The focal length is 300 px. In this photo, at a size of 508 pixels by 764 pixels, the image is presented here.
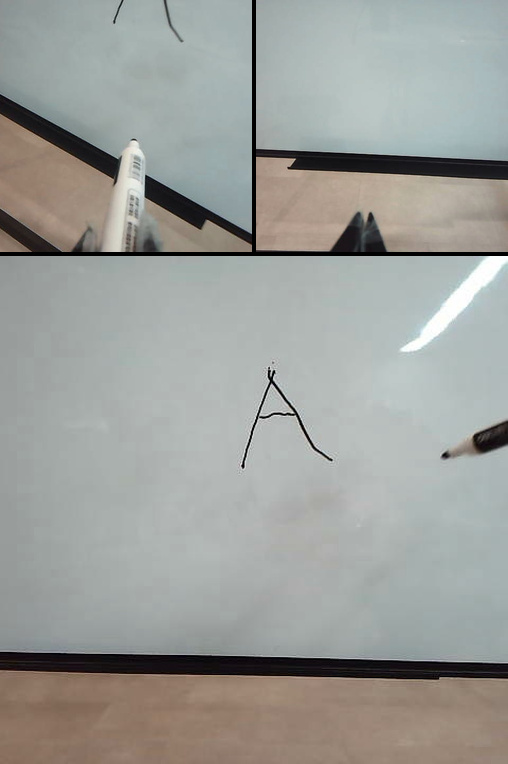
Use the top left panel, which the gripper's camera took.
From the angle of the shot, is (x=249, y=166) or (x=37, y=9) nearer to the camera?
(x=249, y=166)

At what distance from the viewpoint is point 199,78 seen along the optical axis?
0.351m

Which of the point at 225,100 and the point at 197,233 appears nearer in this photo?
the point at 225,100

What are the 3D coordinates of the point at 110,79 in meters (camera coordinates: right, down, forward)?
(-0.022, -0.066, 0.427)

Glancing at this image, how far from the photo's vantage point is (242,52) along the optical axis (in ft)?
1.026

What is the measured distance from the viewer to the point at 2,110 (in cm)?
57.5

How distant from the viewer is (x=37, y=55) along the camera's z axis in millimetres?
487

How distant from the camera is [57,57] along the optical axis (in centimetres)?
46.5

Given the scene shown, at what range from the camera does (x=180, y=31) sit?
344 mm

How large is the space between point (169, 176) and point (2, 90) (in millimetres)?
350

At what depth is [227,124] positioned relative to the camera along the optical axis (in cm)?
35.2

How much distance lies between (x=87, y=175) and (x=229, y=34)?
30.7cm

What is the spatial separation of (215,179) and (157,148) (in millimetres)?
89

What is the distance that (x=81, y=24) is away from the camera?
0.416 meters

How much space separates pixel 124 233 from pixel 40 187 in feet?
1.303

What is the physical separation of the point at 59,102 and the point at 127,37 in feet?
0.581

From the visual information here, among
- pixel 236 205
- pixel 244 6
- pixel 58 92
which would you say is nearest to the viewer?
pixel 244 6

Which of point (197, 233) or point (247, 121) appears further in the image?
point (197, 233)

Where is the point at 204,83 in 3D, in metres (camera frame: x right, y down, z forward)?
(0.093, -0.050, 0.350)

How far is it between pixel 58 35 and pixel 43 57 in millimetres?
52

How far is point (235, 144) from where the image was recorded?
1.164 ft

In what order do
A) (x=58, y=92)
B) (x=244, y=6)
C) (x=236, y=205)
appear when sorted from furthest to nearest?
(x=58, y=92) > (x=236, y=205) > (x=244, y=6)

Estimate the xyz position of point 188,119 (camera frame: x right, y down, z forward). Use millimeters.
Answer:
(79, -8, 379)
